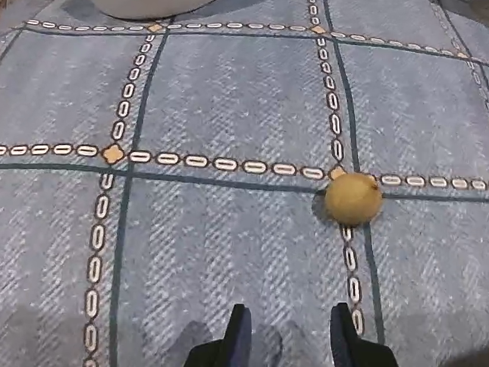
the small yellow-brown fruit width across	1.1 inches
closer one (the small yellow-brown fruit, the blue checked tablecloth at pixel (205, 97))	the small yellow-brown fruit
